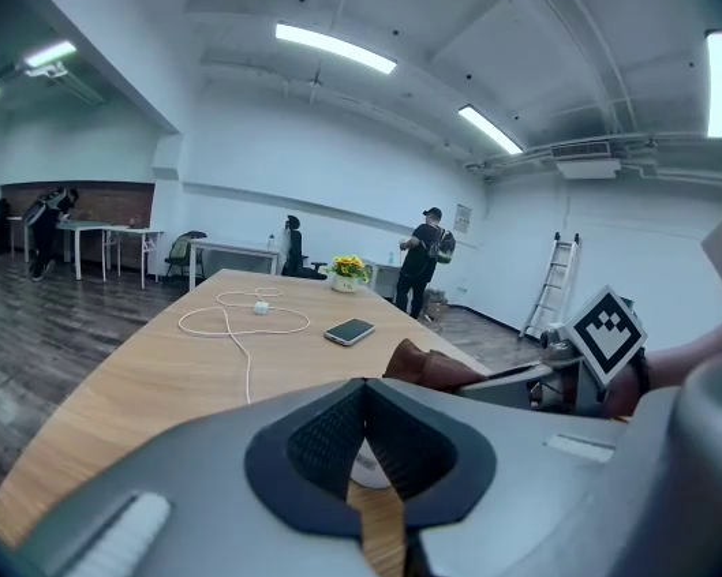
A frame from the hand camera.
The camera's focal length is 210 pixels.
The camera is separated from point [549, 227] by 2.76 m.
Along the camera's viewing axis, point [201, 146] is 2.10 m out.
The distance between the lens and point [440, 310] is 3.84 m.
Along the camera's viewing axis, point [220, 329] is 0.42 m out.
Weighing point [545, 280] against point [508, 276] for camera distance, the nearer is point [545, 280].
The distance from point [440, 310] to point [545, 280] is 1.94 m.
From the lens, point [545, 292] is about 2.77 m away.
